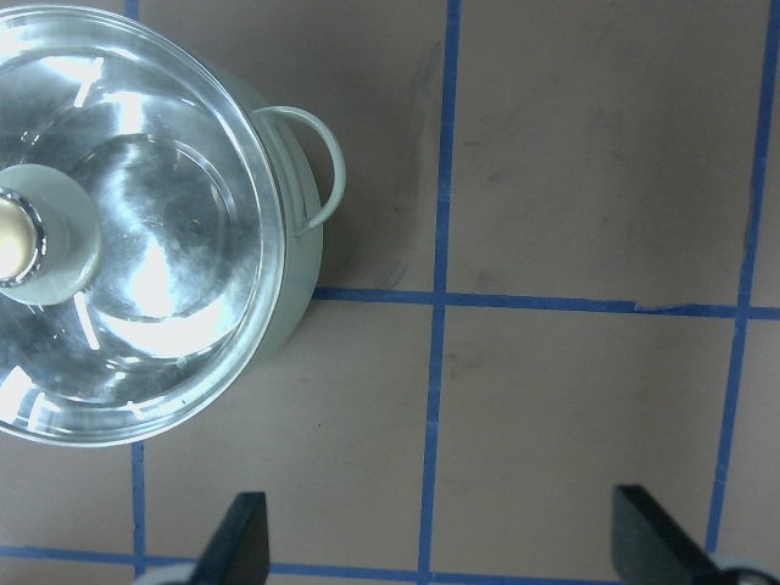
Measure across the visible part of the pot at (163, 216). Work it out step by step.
Real span ≈ 21.0 cm
Opposite edges: (172, 43), (172, 425)
Span in pixels = 425 - 43 = 382 px
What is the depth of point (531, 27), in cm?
41.7
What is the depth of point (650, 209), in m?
0.433
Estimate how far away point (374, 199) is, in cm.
43.8
